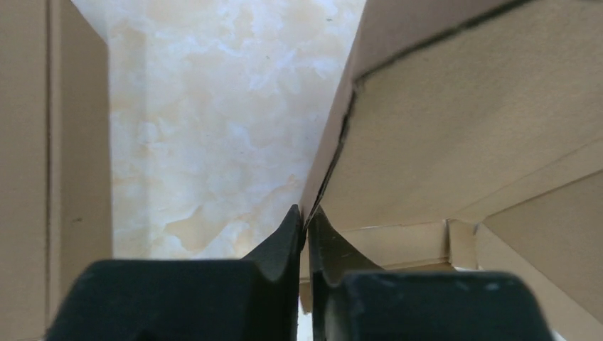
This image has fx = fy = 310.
Next: the spot at pixel (200, 195) or the spot at pixel (55, 49), which is closer to the camera? Answer in a sentence. Answer: For the spot at pixel (200, 195) versus the spot at pixel (55, 49), closer to the camera is the spot at pixel (55, 49).
The spot at pixel (508, 326) is how far from the camera? Answer in a sentence. Answer: From the look of it, the spot at pixel (508, 326) is 3.0 cm from the camera.
i need the depth for the spot at pixel (541, 263)
Answer in a sentence. Answer: From the lens, the spot at pixel (541, 263) is about 20.1 cm away.
The spot at pixel (444, 253) is how far from the camera? Answer in a sentence. Answer: From the viewpoint of this photo, the spot at pixel (444, 253) is 25.1 cm away.
